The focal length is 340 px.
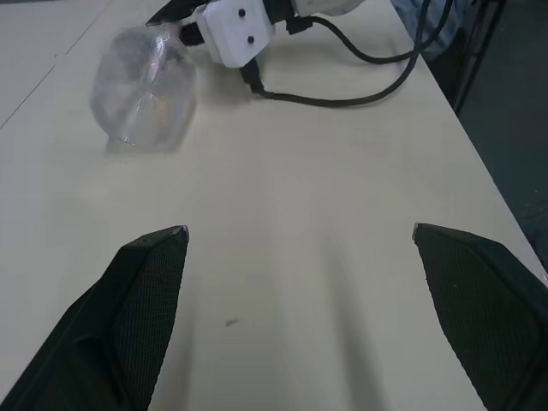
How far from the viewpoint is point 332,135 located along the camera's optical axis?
24.7 cm

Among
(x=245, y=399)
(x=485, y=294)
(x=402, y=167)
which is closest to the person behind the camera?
(x=485, y=294)

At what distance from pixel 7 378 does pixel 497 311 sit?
19.0 centimetres

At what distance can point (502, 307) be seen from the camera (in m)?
0.07

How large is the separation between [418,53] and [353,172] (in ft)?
0.50

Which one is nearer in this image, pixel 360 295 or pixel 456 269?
pixel 456 269

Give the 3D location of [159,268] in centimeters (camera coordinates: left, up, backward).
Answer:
(2.7, -1.5, -8.0)

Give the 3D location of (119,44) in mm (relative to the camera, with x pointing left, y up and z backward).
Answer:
(112, 119, -241)

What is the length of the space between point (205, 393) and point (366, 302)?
0.279 feet

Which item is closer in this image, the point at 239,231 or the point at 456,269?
the point at 456,269

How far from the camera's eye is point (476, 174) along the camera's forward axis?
0.22 metres

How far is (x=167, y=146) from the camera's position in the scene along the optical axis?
24.7 centimetres

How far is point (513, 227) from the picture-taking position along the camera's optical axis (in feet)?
0.63

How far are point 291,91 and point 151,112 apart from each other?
0.376 feet

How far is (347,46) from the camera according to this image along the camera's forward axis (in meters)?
0.32

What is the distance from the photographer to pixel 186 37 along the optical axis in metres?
0.26

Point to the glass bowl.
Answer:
(143, 89)

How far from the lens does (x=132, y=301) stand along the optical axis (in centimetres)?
6.5
